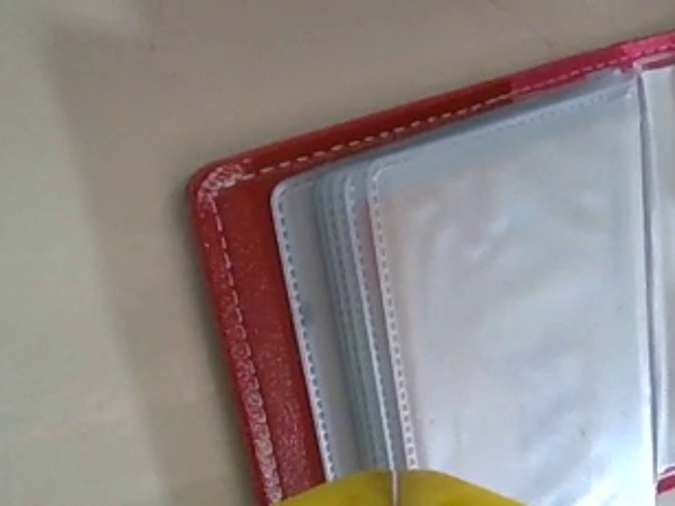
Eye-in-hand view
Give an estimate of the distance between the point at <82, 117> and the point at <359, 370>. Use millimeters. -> The distance is about 57 millimeters.
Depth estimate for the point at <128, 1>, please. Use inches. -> 5 inches from the camera.
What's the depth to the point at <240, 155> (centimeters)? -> 13 centimeters, roughly.
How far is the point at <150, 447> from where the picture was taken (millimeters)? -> Roughly 135 millimeters.
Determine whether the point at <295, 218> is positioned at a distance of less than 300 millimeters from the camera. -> yes
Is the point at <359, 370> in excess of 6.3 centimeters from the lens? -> yes
